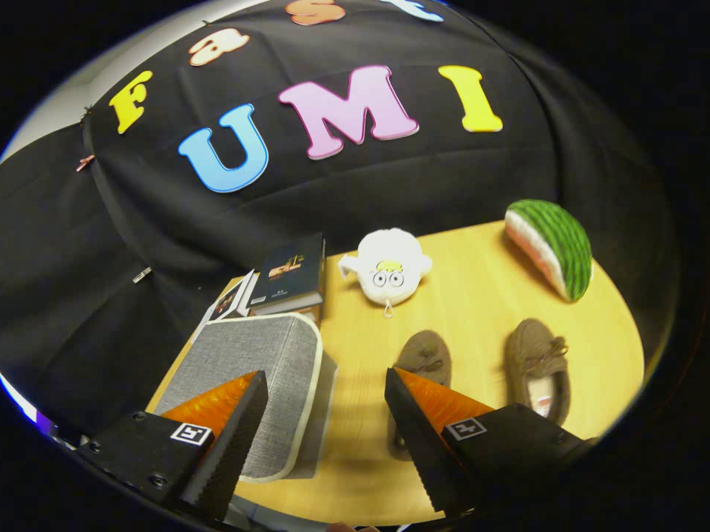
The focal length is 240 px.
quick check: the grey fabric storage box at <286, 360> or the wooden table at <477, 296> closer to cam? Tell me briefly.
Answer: Looks like the grey fabric storage box.
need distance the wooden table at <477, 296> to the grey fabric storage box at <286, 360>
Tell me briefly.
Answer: Looks like 39.2 centimetres.
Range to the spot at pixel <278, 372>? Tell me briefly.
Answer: 24.0 centimetres.
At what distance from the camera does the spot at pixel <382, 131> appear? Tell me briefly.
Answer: About 62.3 centimetres from the camera.
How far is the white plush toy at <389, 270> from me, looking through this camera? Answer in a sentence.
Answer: The camera is 48.5 centimetres from the white plush toy at <389, 270>.
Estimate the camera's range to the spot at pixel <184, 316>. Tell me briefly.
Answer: 91.4 centimetres or so.
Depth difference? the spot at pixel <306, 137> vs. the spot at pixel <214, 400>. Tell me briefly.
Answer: Around 53.8 centimetres deeper.
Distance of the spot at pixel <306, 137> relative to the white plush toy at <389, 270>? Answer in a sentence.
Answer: It's about 52.5 centimetres.
